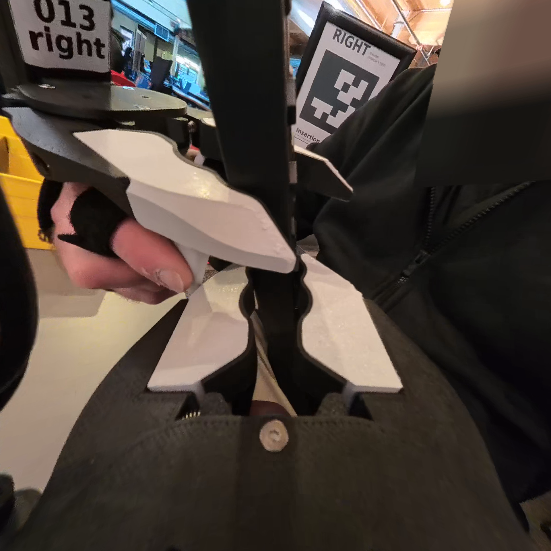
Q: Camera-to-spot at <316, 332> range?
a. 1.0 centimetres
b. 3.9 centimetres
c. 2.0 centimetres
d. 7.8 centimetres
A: d.
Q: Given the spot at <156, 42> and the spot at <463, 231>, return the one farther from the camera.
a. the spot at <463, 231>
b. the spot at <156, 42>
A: b.
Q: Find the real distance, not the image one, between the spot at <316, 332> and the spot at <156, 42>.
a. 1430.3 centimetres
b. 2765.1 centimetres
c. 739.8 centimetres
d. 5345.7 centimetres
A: c.
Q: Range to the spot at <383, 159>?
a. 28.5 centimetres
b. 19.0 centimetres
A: a.
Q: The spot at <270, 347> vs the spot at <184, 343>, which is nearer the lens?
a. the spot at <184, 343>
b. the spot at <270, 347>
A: a.
